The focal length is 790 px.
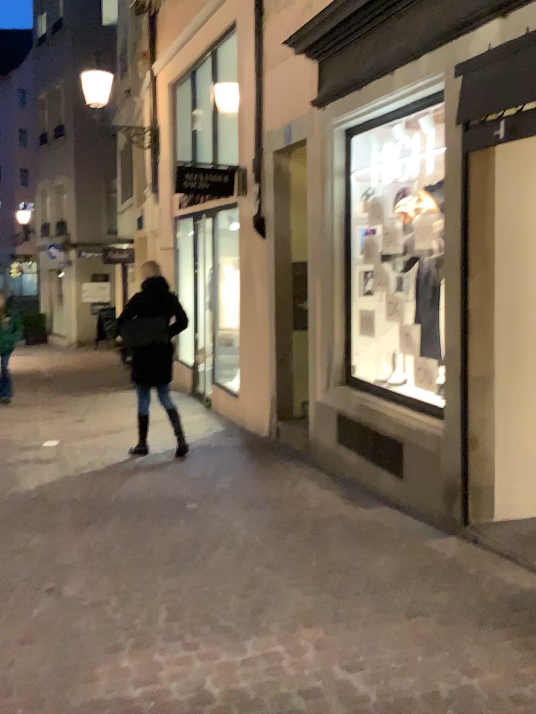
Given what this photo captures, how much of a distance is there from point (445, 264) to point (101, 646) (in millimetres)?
2522

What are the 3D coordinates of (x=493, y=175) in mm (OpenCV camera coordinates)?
(1240, -995, 4237)

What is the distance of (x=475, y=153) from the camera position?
4.08 metres

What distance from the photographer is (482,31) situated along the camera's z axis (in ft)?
12.6

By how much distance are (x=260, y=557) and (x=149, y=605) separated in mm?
747

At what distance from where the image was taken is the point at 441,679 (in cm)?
280

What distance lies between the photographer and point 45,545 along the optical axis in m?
4.48

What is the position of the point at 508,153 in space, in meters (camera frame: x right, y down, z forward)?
(1.33, -1.13, 4.26)

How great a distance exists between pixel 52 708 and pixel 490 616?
1.72m

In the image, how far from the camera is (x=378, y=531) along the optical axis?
4515mm

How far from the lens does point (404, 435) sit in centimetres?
498

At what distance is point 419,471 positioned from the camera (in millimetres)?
4831

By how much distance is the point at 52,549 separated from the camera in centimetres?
441

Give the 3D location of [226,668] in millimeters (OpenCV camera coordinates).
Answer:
(-148, 1131, 2965)

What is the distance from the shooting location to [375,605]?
11.4 ft
